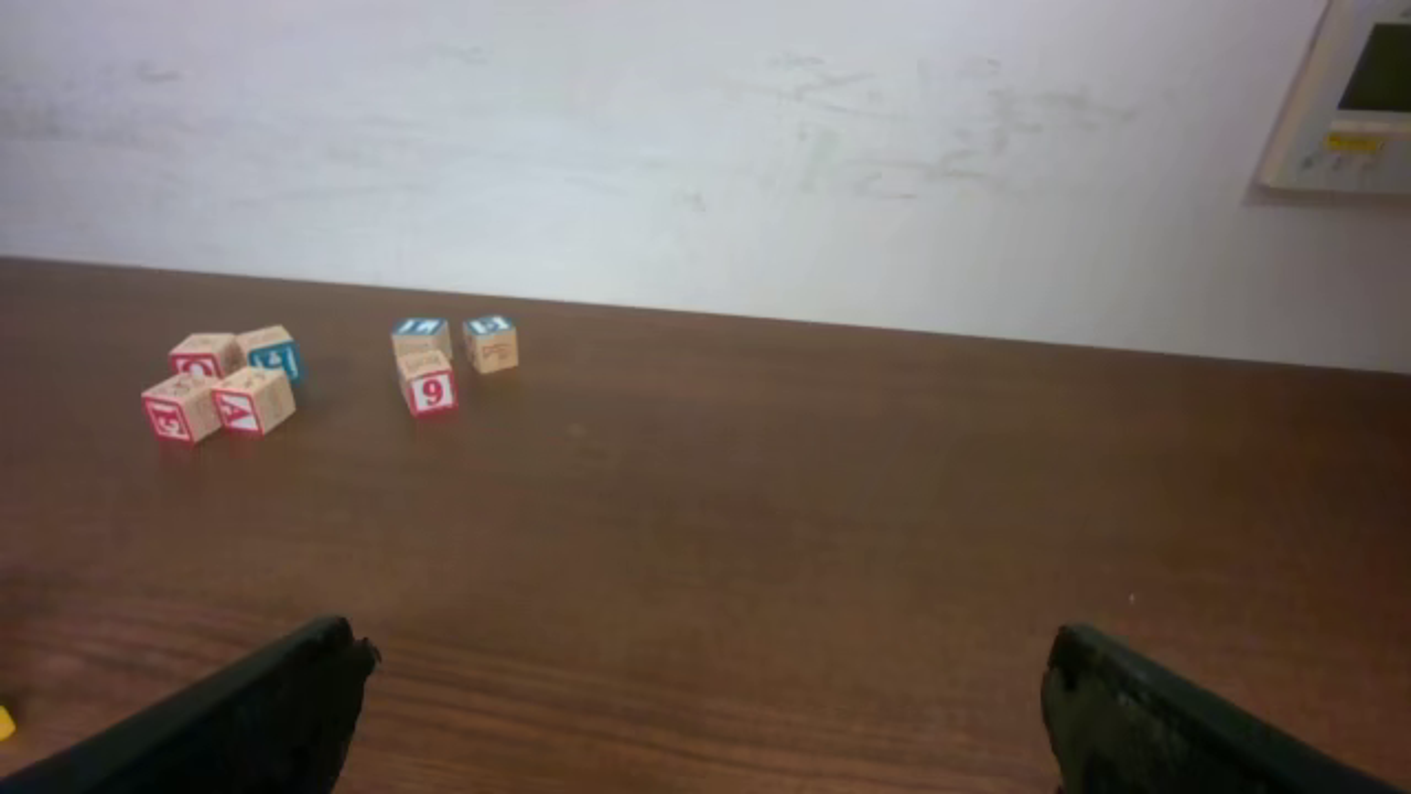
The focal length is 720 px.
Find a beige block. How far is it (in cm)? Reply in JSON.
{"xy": [252, 395], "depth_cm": 42.6}
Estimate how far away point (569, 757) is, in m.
0.261
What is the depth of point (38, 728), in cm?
26.3
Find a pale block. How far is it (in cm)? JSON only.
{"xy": [208, 356], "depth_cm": 46.6}
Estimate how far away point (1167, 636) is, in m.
0.323
